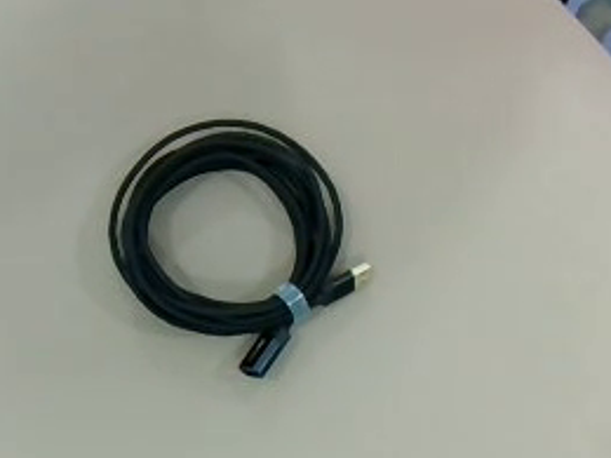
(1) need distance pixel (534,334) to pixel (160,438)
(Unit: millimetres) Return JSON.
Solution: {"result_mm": 227}
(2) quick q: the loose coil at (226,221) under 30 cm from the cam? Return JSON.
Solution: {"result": false}
